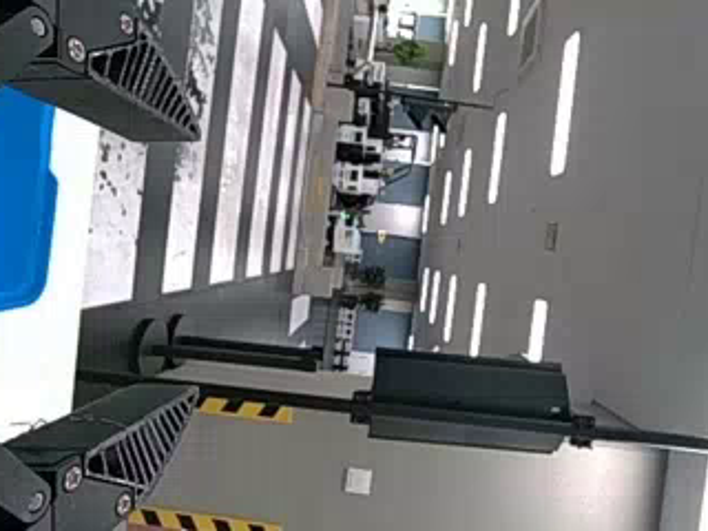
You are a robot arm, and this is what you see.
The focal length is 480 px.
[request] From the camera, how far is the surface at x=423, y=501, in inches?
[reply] 94.6 inches, roughly.
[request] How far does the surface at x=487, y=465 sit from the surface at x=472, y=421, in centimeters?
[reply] About 91.1 centimeters apart.
